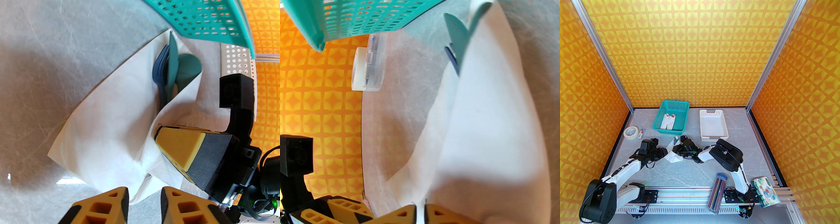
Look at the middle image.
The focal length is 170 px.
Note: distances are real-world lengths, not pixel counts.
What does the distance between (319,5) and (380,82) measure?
0.20 meters

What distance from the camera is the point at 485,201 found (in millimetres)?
65

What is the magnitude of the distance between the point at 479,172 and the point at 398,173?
13.4 centimetres

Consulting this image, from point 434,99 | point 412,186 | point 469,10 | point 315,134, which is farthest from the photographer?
point 315,134

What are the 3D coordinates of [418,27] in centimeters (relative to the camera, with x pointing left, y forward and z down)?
(0.1, 15.2, -8.8)

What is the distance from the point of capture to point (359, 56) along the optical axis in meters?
0.35

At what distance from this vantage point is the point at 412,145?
0.16m

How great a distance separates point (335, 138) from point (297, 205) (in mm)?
398

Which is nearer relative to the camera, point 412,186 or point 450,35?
point 450,35

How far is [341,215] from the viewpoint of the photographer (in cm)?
12.1

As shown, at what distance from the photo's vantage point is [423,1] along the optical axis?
107mm

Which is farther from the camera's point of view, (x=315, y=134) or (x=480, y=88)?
(x=315, y=134)

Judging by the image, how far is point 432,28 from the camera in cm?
13.0

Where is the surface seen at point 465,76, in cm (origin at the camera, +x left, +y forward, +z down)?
(-2.3, 7.9, -1.8)

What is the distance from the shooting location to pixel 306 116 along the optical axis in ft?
1.43

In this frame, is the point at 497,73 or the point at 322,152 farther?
the point at 322,152

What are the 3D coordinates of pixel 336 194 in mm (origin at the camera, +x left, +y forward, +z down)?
(304, 481, 294)

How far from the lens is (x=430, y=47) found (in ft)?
0.43

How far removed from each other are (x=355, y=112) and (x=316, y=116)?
13.7 cm

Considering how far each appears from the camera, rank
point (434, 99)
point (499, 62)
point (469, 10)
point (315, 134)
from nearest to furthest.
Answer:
point (499, 62) → point (469, 10) → point (434, 99) → point (315, 134)

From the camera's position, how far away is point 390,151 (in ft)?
0.71

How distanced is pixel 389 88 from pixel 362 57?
18.3 centimetres

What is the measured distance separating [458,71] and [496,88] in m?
0.03
